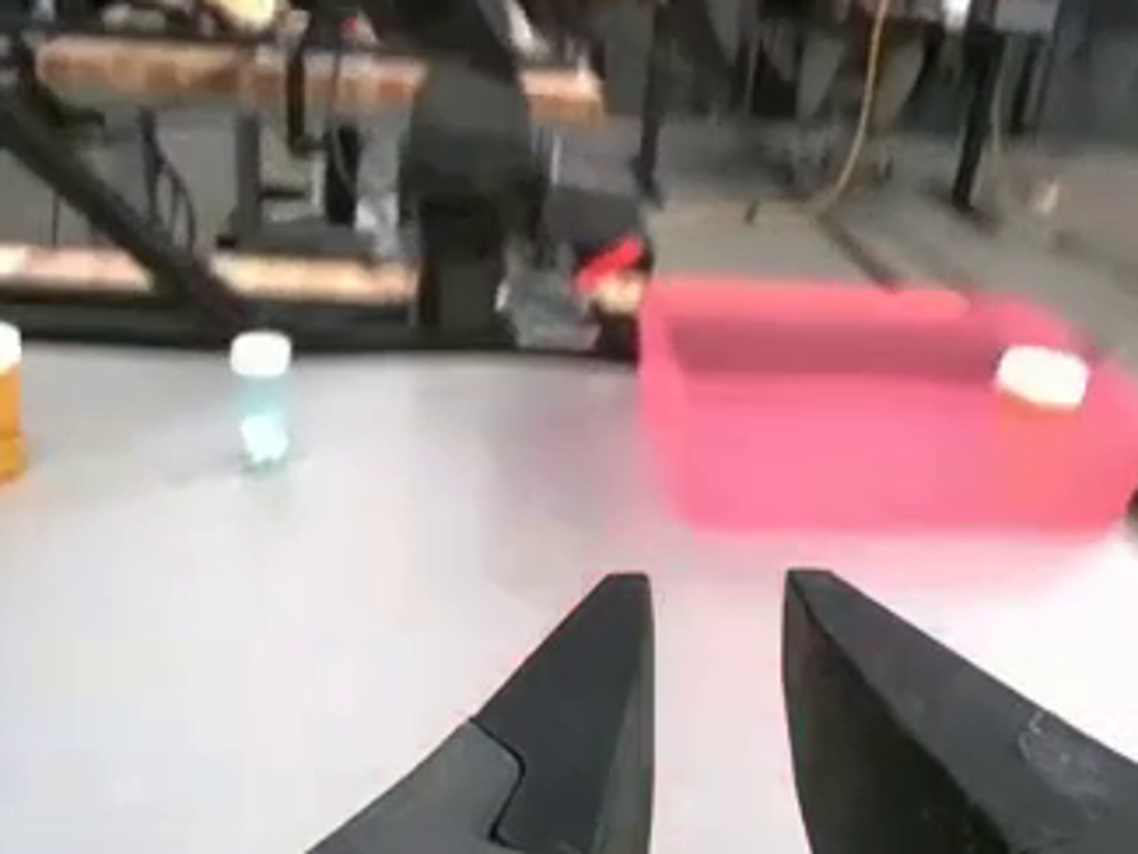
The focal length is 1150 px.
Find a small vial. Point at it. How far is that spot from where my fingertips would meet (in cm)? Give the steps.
Where the fingertips would meet: pixel (753, 642), depth ≈ 10.9 cm
Small vial: pixel (267, 390), depth ≈ 60.1 cm
Forward = object depth - fingertip depth = 60.1 - 10.9 = 49.2 cm
Right of the fingertips ≈ -20.7 cm
Down from the fingertips ≈ -4.9 cm
Straight-line distance = sqrt(forward^2 + right^2 + down^2) = sqrt(49.2^2 + (-20.7)^2 + (-4.9)^2) = 53.6 cm
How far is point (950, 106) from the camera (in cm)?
385.3
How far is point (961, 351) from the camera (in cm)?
73.9
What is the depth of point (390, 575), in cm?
52.0
